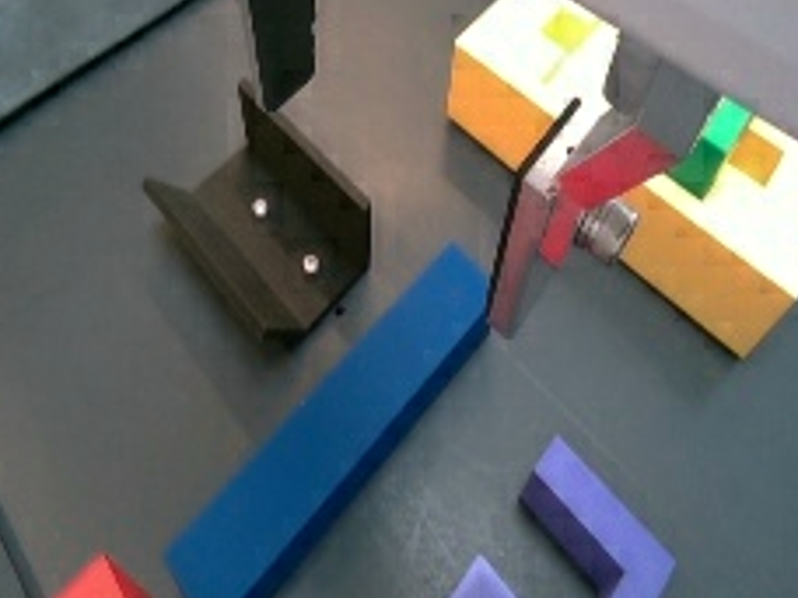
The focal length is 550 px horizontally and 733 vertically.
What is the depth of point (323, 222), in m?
0.363
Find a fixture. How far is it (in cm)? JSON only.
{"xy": [274, 236], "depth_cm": 36.4}
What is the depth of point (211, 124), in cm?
41.8
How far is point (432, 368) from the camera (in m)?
0.288
